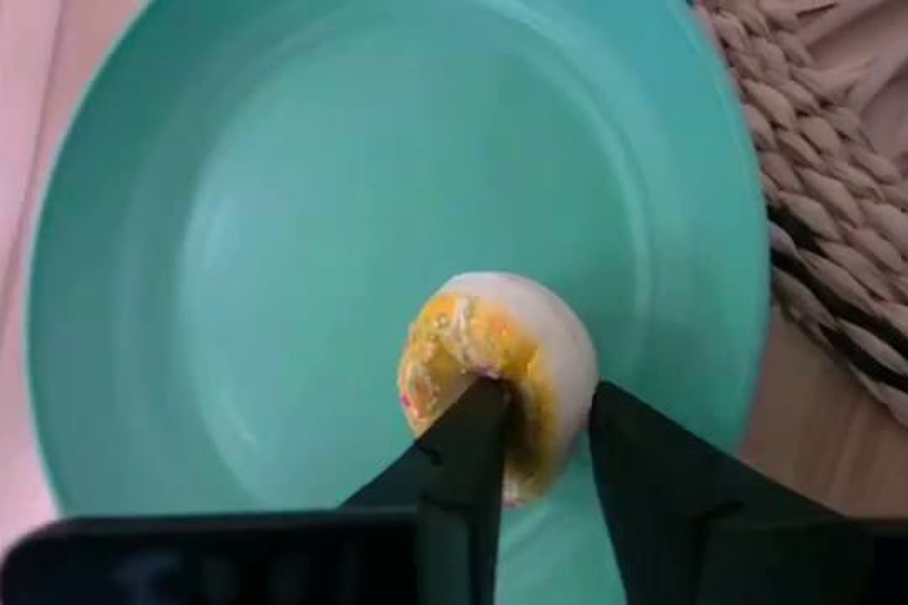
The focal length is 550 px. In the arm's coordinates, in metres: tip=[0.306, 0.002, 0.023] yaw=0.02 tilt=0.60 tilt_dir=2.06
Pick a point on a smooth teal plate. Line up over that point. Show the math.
Smooth teal plate: pixel (229, 252)
Going straight down, the gripper lands at: (552, 402)
Offset right in the picture ≈ -0.101 m
Offset up in the picture ≈ 0.045 m
Picture right, in the arm's axes = (cos(yaw), sin(yaw)) = (cos(0.02), sin(0.02)) = (1.000, 0.020)
Picture up, in the arm's axes = (-sin(yaw), cos(yaw)) = (-0.020, 1.000)
Move = offset right * picture right + offset up * picture up = -0.101 * (1.000, 0.020) + 0.045 * (-0.020, 1.000) = (-0.102, 0.043) m
New position = tip + move = (0.306, 0.002) + (-0.102, 0.043) = (0.204, 0.045) m
Distance to move = sqrt((-0.102)^2 + 0.043^2) = 0.111 m
Lined up to begin with (within 0.02 m)? 0.111 >= 0.02, so no
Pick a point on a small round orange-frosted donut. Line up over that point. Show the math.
Small round orange-frosted donut: pixel (540, 357)
Going straight down, the gripper lands at: (552, 402)
Offset right in the picture ≈ 0.001 m
Offset up in the picture ≈ 0.008 m
Picture right, in the arm's axes = (cos(yaw), sin(yaw)) = (cos(0.02), sin(0.02)) = (1.000, 0.020)
Picture up, in the arm's axes = (-sin(yaw), cos(yaw)) = (-0.020, 1.000)
Move = offset right * picture right + offset up * picture up = 0.001 * (1.000, 0.020) + 0.008 * (-0.020, 1.000) = (0.001, 0.008) m
New position = tip + move = (0.306, 0.002) + (0.001, 0.008) = (0.307, 0.010) m
Distance to move = sqrt(0.001^2 + 0.008^2) = 0.008 m
Lined up to begin with (within 0.02 m)? 0.008 < 0.02, so yes
